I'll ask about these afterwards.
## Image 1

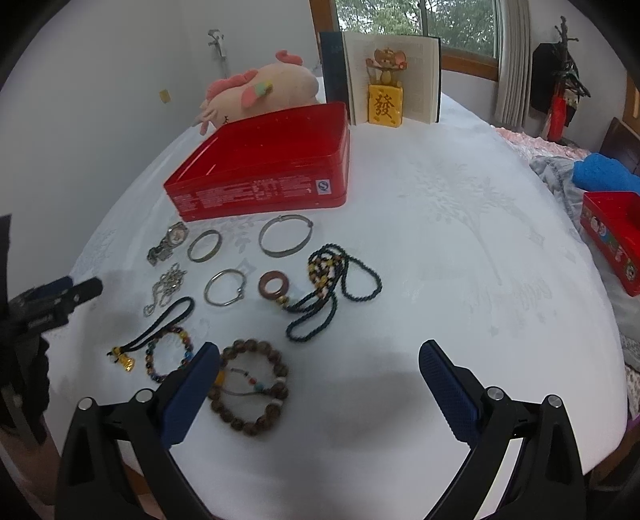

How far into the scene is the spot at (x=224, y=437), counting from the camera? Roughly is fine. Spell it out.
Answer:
six inches
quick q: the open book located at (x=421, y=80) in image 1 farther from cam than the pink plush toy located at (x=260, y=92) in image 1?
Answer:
no
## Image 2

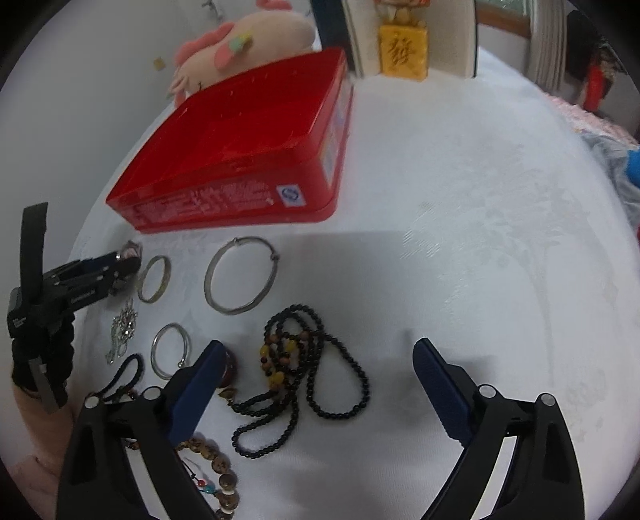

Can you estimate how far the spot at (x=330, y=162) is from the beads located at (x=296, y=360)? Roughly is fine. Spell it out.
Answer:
five inches
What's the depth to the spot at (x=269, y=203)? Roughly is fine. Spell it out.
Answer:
six inches
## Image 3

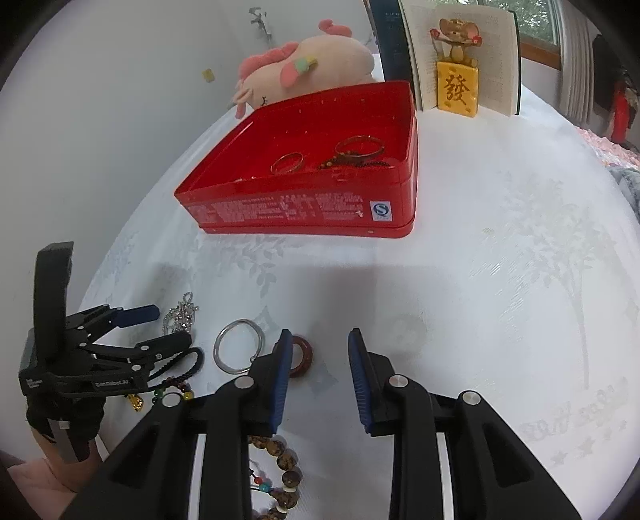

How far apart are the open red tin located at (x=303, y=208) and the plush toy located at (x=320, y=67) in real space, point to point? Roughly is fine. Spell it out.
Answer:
fourteen inches
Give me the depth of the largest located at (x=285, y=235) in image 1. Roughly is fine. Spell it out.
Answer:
ten inches
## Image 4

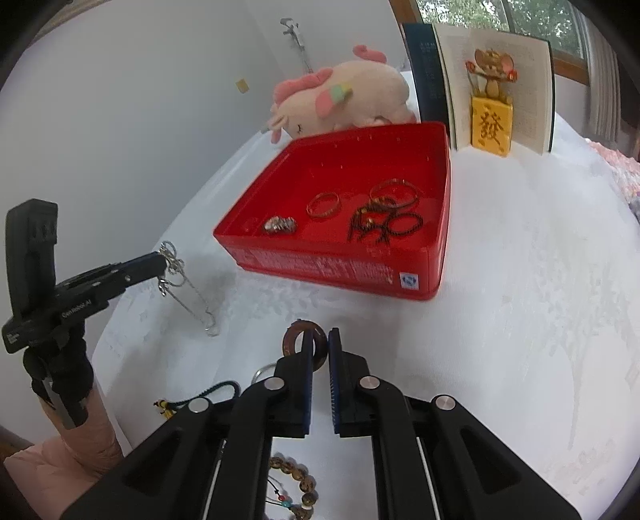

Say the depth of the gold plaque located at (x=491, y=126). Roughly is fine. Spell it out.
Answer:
ten inches
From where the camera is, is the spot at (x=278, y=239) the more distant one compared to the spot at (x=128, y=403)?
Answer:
no
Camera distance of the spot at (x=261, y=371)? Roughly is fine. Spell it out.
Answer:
nine inches
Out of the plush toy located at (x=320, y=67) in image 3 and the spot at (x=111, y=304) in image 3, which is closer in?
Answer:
the spot at (x=111, y=304) in image 3
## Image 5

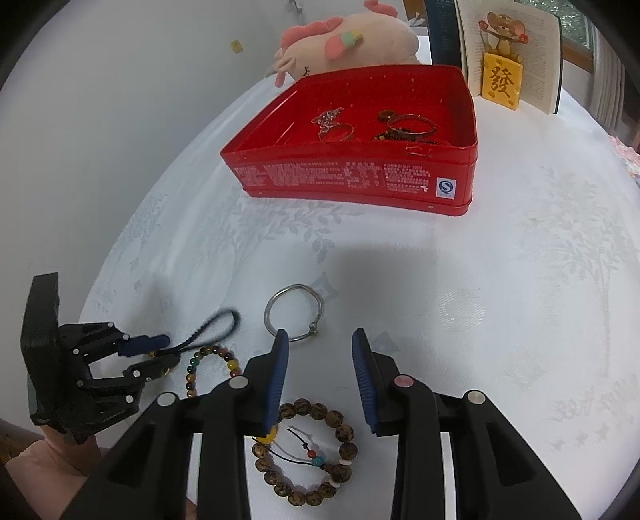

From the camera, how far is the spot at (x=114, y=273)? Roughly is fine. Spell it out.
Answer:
fourteen inches
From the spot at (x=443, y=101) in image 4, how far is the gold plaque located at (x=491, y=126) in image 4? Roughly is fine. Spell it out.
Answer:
three inches
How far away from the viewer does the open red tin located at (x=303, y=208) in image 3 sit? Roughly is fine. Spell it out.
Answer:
eight inches
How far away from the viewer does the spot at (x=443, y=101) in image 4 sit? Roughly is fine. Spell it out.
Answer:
eleven inches
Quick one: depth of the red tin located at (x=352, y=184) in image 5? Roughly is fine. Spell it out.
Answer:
eight inches
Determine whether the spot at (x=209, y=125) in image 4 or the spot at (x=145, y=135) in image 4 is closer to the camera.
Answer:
the spot at (x=145, y=135) in image 4
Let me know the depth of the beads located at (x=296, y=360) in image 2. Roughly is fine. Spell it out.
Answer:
five inches
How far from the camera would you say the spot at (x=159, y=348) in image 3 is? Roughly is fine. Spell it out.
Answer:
six inches
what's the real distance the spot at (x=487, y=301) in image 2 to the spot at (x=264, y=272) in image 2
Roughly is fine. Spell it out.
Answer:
six inches
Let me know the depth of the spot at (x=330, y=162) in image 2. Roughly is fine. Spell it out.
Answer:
six inches
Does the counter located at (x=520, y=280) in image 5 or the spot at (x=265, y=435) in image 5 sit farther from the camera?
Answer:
the counter located at (x=520, y=280) in image 5
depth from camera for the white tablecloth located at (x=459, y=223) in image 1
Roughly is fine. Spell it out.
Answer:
nine inches
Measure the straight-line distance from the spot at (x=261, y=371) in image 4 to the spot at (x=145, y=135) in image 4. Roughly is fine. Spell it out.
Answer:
forty-nine inches
